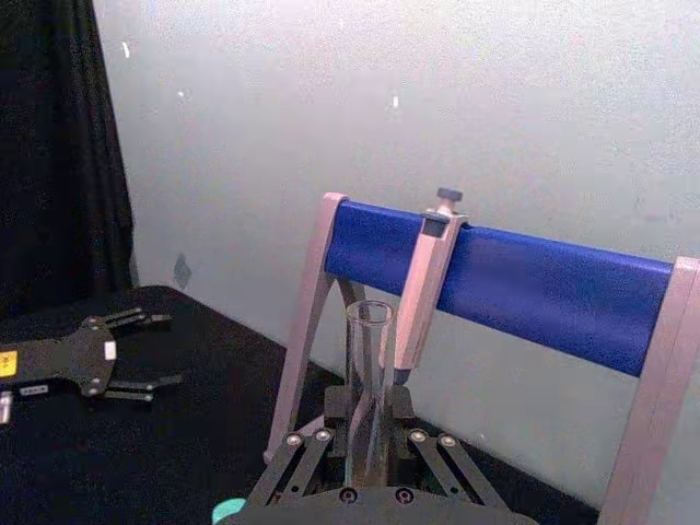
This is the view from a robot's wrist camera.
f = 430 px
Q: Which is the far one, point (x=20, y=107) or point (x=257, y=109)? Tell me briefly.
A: Point (x=20, y=107) is deeper.
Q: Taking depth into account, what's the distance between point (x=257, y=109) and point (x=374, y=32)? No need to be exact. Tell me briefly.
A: Approximately 22 centimeters.
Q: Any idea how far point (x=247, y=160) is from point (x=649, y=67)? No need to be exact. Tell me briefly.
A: Just about 50 centimeters.
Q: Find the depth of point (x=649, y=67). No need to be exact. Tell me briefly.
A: Somewhere near 31 centimeters.
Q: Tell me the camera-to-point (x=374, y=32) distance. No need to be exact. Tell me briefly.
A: About 46 centimeters.
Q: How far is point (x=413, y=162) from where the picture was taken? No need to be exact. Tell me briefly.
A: Looks like 46 centimeters.
